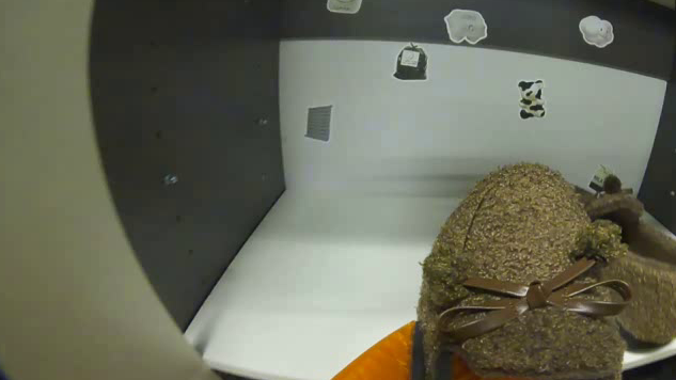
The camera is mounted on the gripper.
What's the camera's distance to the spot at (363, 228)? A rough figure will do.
Along the camera's viewing axis, the spot at (363, 228) is 34 cm out.

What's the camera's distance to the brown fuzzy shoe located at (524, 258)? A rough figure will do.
Along the camera's viewing axis, the brown fuzzy shoe located at (524, 258) is 12 cm out.

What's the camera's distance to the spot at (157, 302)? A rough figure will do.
Along the camera's viewing axis, the spot at (157, 302) is 16 cm out.

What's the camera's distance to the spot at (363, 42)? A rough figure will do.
Along the camera's viewing axis, the spot at (363, 42) is 34 cm out.

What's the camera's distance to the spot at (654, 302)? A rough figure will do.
Along the camera's viewing axis, the spot at (654, 302) is 13 cm out.

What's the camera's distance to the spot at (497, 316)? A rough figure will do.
Along the camera's viewing axis, the spot at (497, 316) is 10 cm out.

